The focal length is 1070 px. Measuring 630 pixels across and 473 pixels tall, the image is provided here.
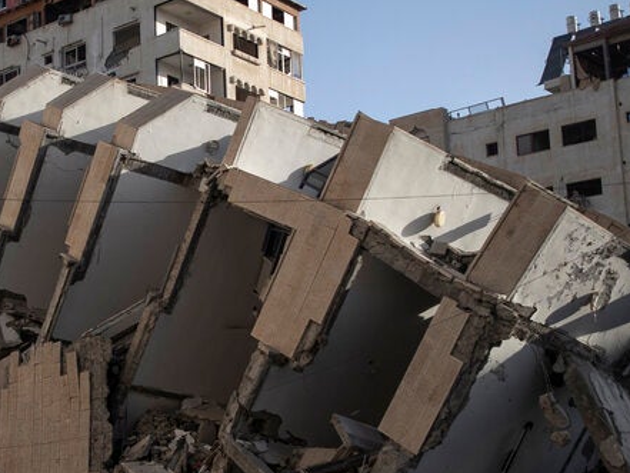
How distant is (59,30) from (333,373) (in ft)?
105

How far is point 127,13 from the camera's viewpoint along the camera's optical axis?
4067 centimetres

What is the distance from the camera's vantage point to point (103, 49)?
134 ft

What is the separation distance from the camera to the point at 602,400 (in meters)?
11.2

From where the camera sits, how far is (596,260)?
12310 mm

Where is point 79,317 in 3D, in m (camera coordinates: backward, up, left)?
(-16.69, -1.29, 3.74)

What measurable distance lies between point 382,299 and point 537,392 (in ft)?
7.30

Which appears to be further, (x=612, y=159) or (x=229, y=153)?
(x=612, y=159)

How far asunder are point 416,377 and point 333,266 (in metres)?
1.83

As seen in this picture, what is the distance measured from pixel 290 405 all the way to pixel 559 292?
3.47 metres

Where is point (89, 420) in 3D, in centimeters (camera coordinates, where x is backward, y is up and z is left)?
(-1381, -244, 297)

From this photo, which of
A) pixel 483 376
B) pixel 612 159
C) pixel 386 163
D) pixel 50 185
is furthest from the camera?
pixel 612 159

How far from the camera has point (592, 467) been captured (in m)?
12.9

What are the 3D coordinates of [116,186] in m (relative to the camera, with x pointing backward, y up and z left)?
(-16.57, 0.80, 3.10)

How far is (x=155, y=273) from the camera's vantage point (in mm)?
17764

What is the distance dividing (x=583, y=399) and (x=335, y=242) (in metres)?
3.29

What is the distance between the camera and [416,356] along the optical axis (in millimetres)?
11704

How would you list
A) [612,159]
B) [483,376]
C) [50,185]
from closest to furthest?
1. [483,376]
2. [50,185]
3. [612,159]

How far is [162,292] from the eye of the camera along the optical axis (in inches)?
588

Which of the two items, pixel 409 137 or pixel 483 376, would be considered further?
pixel 409 137

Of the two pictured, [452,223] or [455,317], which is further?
[452,223]

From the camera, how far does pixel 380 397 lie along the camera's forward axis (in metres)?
14.4

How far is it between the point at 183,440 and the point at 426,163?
15.6 feet
